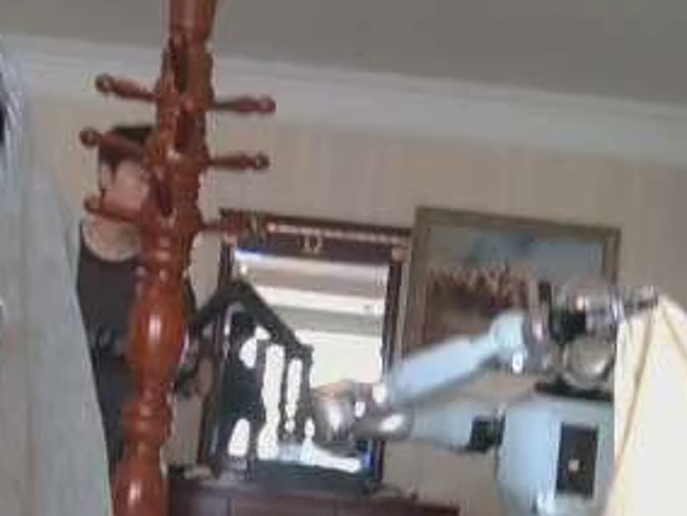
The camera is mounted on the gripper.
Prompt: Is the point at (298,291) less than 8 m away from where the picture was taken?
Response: Yes

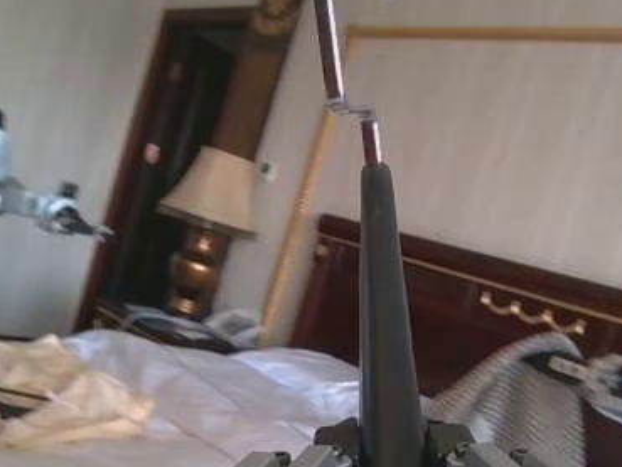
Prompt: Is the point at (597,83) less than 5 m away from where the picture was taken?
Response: Yes

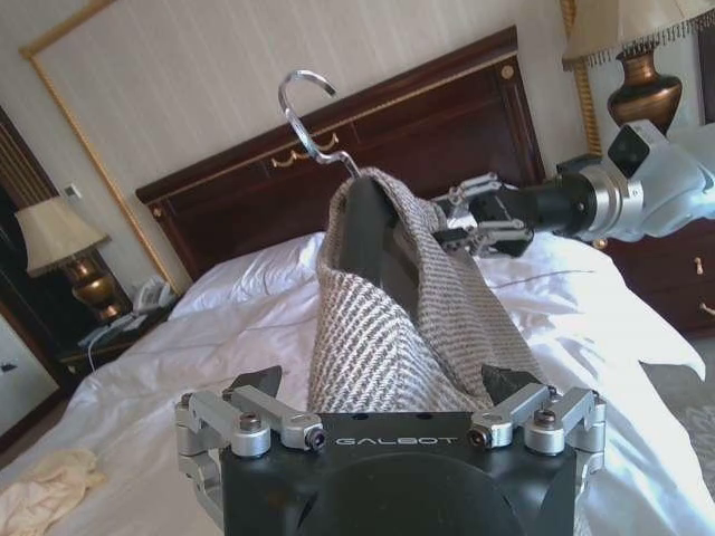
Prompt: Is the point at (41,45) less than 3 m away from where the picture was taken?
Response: Yes

